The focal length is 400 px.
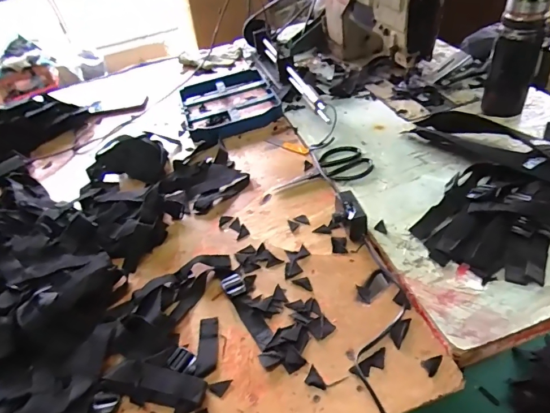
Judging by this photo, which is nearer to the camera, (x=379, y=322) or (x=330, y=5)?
(x=379, y=322)

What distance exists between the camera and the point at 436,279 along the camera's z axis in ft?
1.74

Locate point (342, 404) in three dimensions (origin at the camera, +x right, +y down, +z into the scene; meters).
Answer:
(0.077, 0.223, 0.447)

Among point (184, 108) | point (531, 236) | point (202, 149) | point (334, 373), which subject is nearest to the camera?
point (334, 373)

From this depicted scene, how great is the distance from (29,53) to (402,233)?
2489mm

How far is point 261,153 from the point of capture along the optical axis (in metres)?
0.83

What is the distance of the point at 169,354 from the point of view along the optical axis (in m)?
0.52

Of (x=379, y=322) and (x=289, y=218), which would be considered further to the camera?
(x=289, y=218)

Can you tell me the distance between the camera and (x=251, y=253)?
629 mm

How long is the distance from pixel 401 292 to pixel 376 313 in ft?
0.15

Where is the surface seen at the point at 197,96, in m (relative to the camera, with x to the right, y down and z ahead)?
(-0.198, -0.283, 1.030)

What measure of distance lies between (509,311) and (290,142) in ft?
1.67

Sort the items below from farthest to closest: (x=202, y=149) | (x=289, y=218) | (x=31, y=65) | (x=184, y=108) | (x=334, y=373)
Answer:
(x=31, y=65) > (x=184, y=108) > (x=202, y=149) > (x=289, y=218) > (x=334, y=373)

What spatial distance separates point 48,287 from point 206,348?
0.866 feet

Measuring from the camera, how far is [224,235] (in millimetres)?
676

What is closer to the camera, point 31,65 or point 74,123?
point 74,123

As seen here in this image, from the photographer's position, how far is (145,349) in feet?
1.74

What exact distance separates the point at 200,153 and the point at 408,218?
1.465 feet

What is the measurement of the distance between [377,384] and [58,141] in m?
1.00

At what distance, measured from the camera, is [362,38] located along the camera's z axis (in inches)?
40.48

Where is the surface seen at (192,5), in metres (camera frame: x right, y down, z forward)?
(-0.393, -0.959, 1.917)

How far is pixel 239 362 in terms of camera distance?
506mm

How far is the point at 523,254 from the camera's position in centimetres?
52.5
